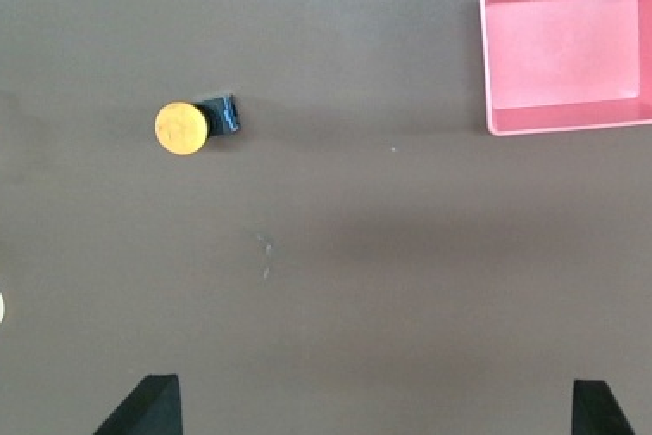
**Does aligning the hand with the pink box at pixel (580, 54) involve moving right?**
Yes

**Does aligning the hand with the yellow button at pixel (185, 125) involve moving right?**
No

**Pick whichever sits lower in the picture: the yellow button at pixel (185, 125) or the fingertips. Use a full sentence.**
In the picture, the fingertips appear lower than the yellow button at pixel (185, 125).

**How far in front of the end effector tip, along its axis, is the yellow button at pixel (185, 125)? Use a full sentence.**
Along the tool axis, the yellow button at pixel (185, 125) sits beyond the tool tip by 33.4 centimetres.

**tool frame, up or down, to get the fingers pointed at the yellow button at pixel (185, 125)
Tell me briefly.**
You'd move up.

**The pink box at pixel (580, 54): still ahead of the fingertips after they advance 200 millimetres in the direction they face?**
Yes

